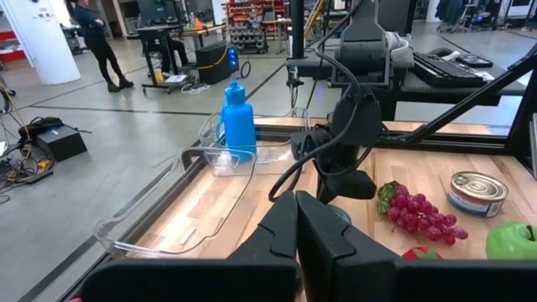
Is it more than 20 inches in a straight line from the gripper's fingertips to the green apple at 512,239?
A: Yes B: No

B

To reach the red strawberry at 418,252, which way would the green apple at 512,239 need to slide across the image, right or left?
A: left B: right

A

which way vertically in the image should the gripper go to move toward the red strawberry at 418,252, down or up?
A: up B: down

B

